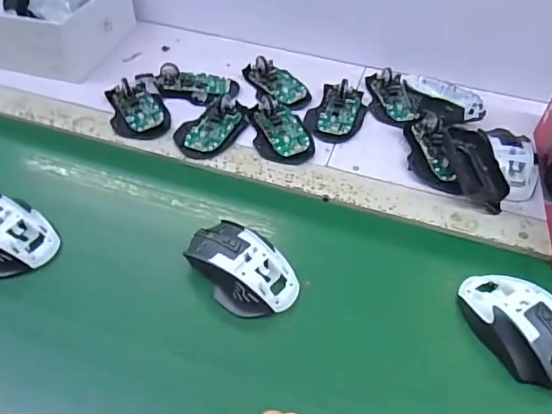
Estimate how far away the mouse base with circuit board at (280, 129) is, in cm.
60.4
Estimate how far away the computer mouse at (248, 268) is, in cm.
44.7
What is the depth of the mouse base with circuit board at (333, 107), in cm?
63.1
